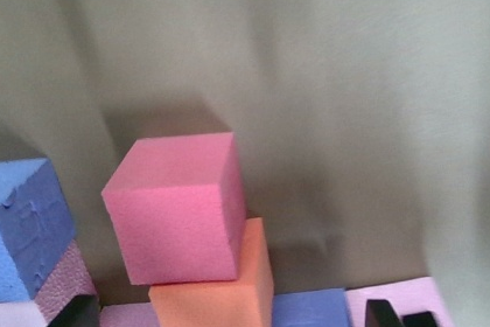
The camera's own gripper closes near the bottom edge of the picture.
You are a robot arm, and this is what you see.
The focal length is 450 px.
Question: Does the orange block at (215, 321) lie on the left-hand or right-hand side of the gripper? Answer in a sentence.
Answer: Horizontally, the orange block at (215, 321) is offset from the gripper to the left.

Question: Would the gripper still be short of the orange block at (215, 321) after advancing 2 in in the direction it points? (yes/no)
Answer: Yes

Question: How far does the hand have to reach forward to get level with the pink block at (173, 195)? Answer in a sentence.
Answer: The fingertips would draw level with the pink block at (173, 195) after a forward move of 5.9 cm.

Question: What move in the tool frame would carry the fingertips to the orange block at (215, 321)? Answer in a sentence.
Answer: It's 1.6 cm left, 4.1 cm down and 8.6 cm forward in the gripper's frame.

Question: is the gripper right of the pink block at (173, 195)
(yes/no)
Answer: Yes

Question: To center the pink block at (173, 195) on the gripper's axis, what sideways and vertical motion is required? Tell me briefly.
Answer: It's 3.3 cm left and 3.6 cm up.

